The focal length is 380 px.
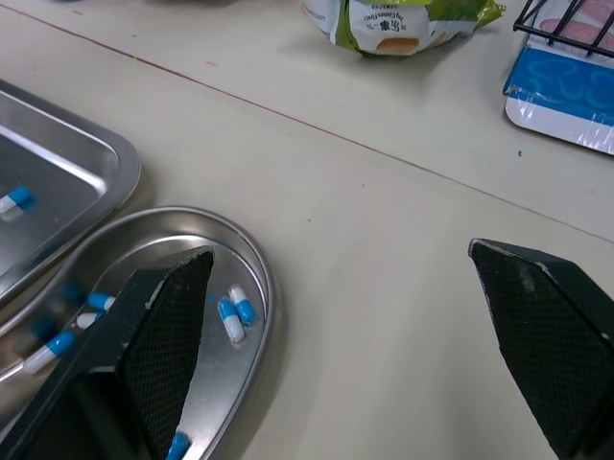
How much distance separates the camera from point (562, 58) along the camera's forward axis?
0.916 feet

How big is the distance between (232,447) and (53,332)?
10.0 cm

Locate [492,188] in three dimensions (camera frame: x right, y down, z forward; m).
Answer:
(0.122, -0.028, 0.248)

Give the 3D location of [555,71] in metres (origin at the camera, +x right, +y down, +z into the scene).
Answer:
(0.184, -0.119, 0.276)

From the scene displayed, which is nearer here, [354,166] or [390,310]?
[390,310]

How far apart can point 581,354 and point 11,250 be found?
0.840 ft

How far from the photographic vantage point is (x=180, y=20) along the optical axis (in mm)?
388

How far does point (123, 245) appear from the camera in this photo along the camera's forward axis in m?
0.198

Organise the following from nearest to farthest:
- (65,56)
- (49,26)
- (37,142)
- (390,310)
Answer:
(390,310) → (37,142) → (65,56) → (49,26)

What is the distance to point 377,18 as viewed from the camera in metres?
0.283

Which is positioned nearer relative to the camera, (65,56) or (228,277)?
(228,277)

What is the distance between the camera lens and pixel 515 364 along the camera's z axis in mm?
82

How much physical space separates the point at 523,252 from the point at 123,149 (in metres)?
0.226

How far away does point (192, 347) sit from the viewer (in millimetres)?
82

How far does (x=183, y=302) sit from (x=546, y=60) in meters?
0.323

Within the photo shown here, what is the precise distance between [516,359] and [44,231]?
0.242 meters

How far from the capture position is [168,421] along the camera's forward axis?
69mm

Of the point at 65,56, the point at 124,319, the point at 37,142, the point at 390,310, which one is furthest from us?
the point at 65,56

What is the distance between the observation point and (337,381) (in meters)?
0.165

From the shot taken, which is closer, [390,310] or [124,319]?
[124,319]

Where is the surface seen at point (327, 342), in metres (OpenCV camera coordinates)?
(0.009, 0.052, 0.176)

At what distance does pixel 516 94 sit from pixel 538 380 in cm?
27.1

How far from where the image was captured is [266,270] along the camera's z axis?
179 mm
